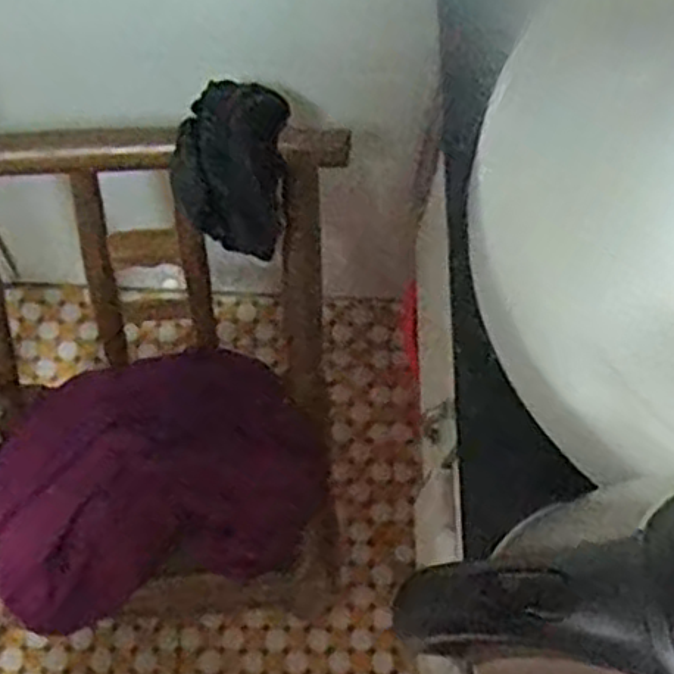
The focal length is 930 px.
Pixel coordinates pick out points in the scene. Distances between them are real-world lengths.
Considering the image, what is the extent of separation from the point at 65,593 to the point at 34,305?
54.6cm

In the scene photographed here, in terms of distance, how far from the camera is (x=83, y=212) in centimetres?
87.0

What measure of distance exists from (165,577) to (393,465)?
364mm

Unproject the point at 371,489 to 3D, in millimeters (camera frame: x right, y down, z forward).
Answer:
(51, 224, 1358)

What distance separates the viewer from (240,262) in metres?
1.40

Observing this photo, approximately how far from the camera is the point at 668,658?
12.89 inches

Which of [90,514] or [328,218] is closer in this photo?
[90,514]

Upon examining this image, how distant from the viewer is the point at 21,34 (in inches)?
38.40

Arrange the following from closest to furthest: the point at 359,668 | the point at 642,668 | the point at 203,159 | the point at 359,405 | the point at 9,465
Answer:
the point at 642,668 < the point at 203,159 < the point at 9,465 < the point at 359,668 < the point at 359,405

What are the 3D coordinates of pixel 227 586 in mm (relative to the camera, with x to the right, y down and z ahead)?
(-154, 351, 1296)

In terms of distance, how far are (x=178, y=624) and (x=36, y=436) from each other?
435 millimetres

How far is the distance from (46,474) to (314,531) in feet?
1.47

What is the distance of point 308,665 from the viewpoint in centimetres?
126.0

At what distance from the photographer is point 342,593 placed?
1282 mm

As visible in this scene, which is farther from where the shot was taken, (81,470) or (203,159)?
(81,470)

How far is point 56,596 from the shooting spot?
1018mm

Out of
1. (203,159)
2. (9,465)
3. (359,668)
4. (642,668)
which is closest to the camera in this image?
(642,668)

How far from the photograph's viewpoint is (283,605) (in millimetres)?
1280

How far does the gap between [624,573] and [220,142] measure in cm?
58.0

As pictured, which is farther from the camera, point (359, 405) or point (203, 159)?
point (359, 405)

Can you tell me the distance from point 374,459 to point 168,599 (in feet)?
1.17

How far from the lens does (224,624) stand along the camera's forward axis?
1277 mm

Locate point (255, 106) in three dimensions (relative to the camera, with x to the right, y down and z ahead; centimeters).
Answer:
(-7.2, -20.3, 82.6)
